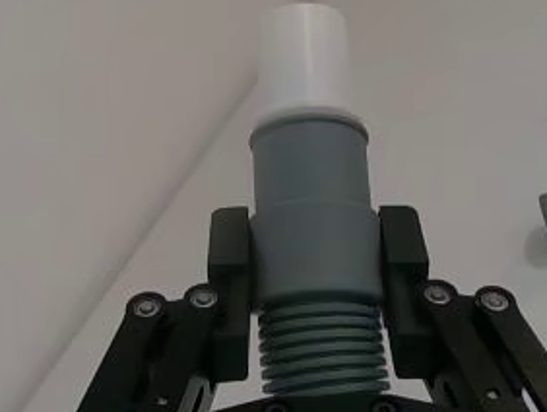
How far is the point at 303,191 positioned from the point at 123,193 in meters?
0.36

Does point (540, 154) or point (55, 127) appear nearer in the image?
point (540, 154)

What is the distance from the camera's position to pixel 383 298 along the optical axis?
6.60 inches

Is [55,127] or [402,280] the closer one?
[402,280]

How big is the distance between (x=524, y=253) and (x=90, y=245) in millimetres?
275

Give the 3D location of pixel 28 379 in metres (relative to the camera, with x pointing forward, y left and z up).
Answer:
(0.466, 0.146, -0.103)

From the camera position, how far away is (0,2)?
443 mm

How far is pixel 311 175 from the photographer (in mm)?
172

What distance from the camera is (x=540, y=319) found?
0.34 meters

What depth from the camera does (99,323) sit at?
1.578 ft

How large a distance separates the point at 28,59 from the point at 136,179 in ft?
0.37

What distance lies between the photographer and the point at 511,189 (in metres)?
0.40

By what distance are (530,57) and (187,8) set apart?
25.0cm

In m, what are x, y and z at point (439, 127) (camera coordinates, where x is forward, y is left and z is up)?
(0.460, -0.101, 0.048)

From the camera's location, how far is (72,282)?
0.49 metres

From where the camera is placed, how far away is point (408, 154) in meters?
0.46

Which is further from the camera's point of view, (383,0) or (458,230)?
(383,0)

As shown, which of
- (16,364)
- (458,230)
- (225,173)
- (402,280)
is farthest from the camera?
(225,173)

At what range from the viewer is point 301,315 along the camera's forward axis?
164 millimetres

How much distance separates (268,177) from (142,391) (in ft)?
0.18

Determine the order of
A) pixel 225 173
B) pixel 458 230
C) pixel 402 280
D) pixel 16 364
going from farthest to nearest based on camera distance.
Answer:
pixel 225 173, pixel 16 364, pixel 458 230, pixel 402 280

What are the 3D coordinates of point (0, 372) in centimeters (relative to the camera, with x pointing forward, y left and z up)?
(45.4, 15.8, -9.6)

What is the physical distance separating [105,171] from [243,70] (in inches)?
6.18
